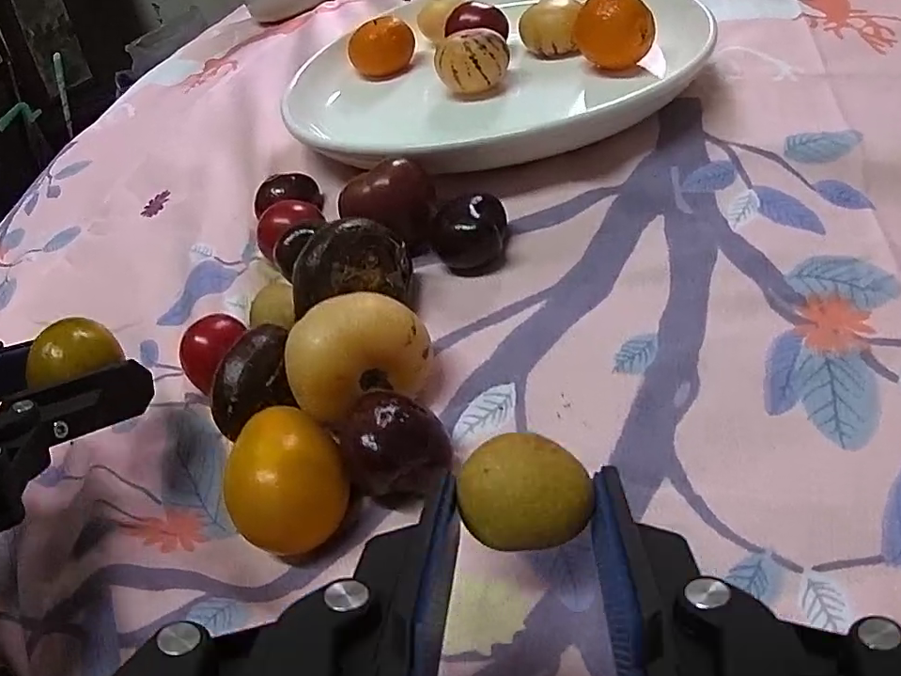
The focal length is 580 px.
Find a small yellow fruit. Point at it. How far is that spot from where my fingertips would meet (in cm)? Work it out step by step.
Where the fingertips would meet: at (533, 499), depth ≈ 12.9 cm
Small yellow fruit: at (525, 493), depth ≈ 10.7 cm
Forward = object depth - fingertip depth = 10.7 - 12.9 = -2.2 cm
Right of the fingertips ≈ -0.2 cm
Down from the fingertips ≈ -0.8 cm
Distance = √(forward² + right² + down²) = √((-2.2)² + (-0.2)² + (-0.8)²) = 2.3 cm
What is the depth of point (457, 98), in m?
0.310
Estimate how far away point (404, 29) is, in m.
0.335
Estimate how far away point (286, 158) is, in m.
0.310
